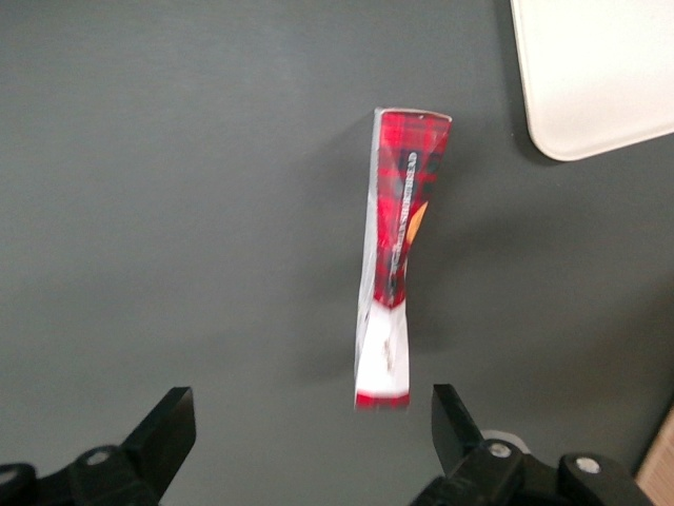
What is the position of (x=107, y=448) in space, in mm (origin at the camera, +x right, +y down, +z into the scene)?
(-62, 51, 108)

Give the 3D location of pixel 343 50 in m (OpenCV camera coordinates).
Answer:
(0.003, -0.157, 0.307)

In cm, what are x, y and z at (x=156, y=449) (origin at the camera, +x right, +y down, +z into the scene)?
(-5.3, 5.6, 11.8)

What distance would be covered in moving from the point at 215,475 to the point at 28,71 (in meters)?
0.427

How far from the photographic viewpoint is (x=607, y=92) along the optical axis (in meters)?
0.312

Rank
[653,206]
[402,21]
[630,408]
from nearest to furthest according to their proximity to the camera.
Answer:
[402,21]
[653,206]
[630,408]

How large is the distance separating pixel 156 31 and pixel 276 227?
17.3 centimetres

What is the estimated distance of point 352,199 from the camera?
1.135 ft

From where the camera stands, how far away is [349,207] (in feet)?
1.143

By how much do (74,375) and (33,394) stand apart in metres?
0.053

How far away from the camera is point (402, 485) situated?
1.513 feet

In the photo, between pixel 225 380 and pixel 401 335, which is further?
pixel 225 380

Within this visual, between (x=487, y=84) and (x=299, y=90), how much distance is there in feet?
0.476

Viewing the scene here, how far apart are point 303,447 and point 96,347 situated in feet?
0.776

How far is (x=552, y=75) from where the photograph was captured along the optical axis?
1.011 feet

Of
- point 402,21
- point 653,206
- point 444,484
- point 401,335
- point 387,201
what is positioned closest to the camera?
point 444,484

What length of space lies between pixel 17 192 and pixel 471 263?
1.304 ft

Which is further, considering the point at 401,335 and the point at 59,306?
the point at 59,306

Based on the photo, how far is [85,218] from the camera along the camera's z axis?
354 millimetres

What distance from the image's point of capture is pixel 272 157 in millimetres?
335

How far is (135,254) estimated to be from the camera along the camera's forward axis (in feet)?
1.199

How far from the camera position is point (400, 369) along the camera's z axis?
284 millimetres

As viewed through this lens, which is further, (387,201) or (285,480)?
(285,480)
